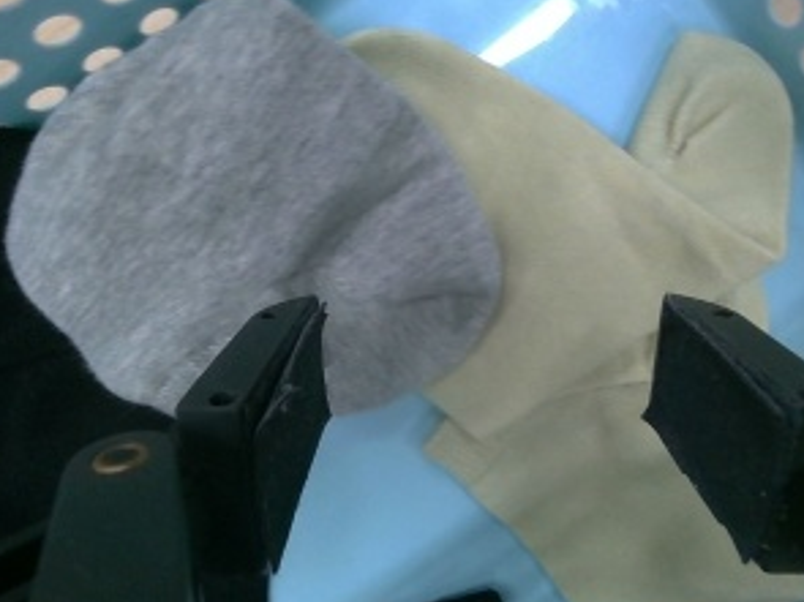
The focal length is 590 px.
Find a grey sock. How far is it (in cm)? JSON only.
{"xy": [243, 183], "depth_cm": 11.1}
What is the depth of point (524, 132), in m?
0.147
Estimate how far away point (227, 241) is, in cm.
12.0
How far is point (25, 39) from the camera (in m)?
0.112
